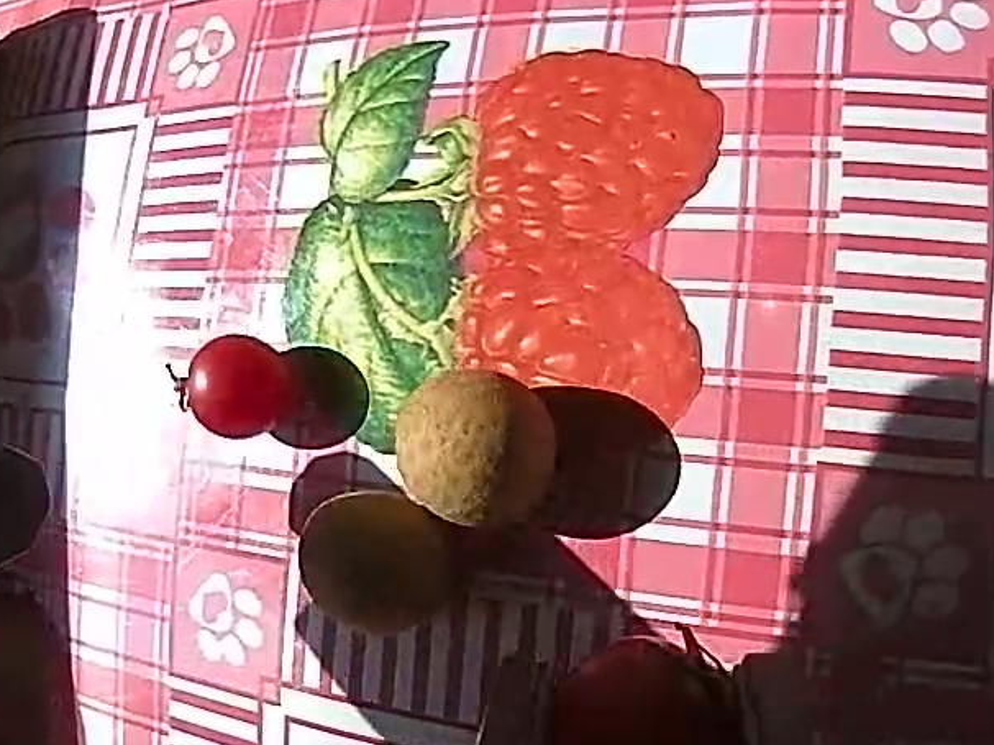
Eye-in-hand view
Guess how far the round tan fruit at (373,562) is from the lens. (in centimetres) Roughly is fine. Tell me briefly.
Depth: 16cm.
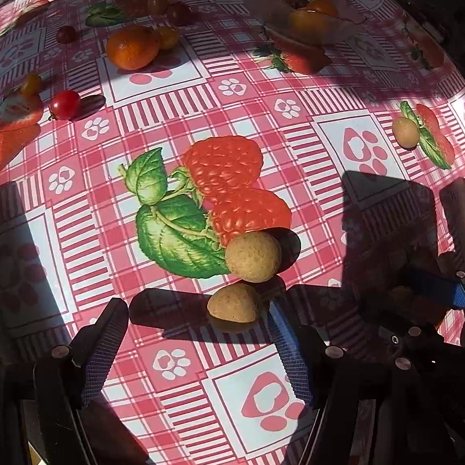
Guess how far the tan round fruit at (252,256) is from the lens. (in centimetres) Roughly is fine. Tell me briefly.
Depth: 11cm.
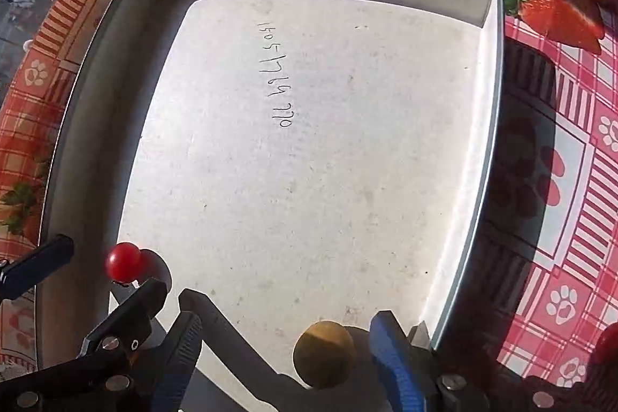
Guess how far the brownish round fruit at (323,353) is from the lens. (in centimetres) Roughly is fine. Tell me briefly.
Depth: 12cm.
